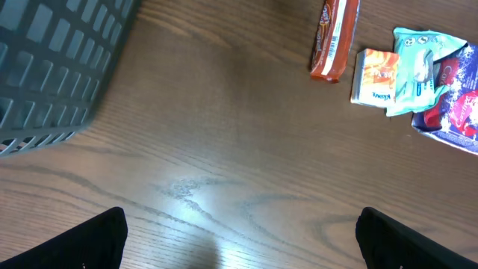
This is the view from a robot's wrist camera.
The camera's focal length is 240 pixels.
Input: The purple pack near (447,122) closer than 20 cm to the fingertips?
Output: Nope
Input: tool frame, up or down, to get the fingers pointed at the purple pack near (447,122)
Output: Down
